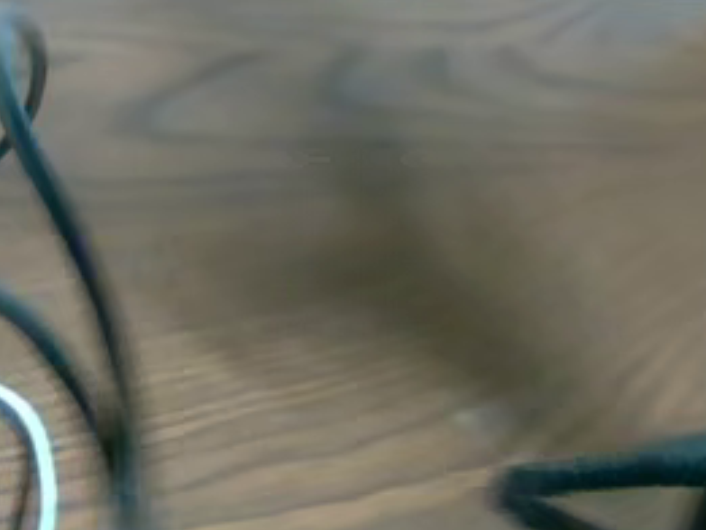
1. distance from camera to point (x=14, y=336)? Round it. Tell me briefly.
Looks like 16 inches.
2. Determine whether point (x=701, y=463) is positioned farther from the camera than point (x=323, y=187). (yes/no)
no
3. Estimate the distance between the camera and point (x=215, y=388). Round it. Tell me briefly.
About 18 inches from the camera.
4. What's the depth to point (x=133, y=315)? Round it. Tell me briefly.
Estimated at 17 inches.
5. What distance is there between point (x=215, y=388) and point (x=323, y=187)? Round it. Tell me briefly.
6 inches
6. Tell me the distance between the camera and point (x=255, y=271). Round it. Tell me briefly.
19 inches or so.
